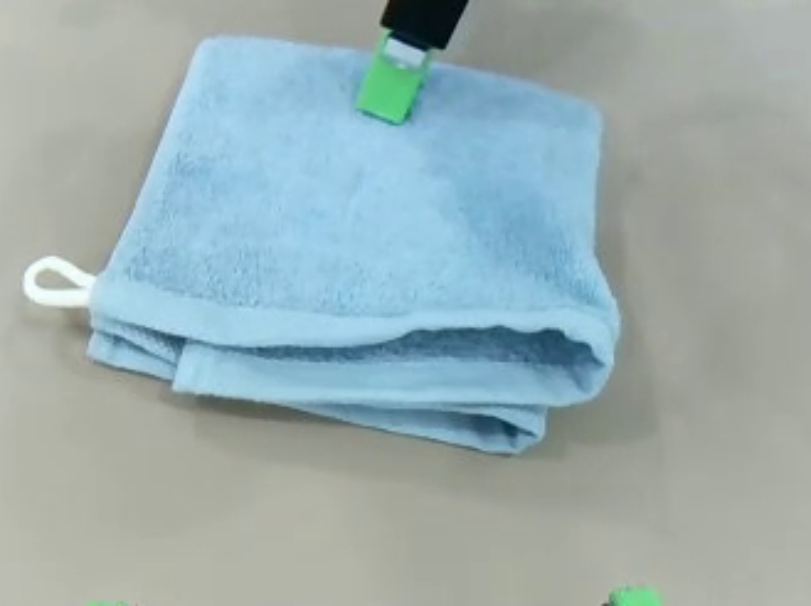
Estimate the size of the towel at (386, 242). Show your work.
True span ≈ 19.2 cm
Opposite edges: (138, 195), (606, 284)
Span in the image = √((606 − 138)² + (284 − 195)²) = 476 px
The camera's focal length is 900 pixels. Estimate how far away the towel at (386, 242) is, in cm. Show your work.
Distance = focal length × true span / span in the image = 900 × 19.2 / 476 = 36.3 cm
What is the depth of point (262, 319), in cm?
32.5
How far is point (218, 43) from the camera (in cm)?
40.8
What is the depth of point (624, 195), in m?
0.388
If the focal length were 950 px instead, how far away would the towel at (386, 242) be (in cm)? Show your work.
Distance = focal length × true span / span in the image = 950 × 19.2 / 476 = 38.3 cm
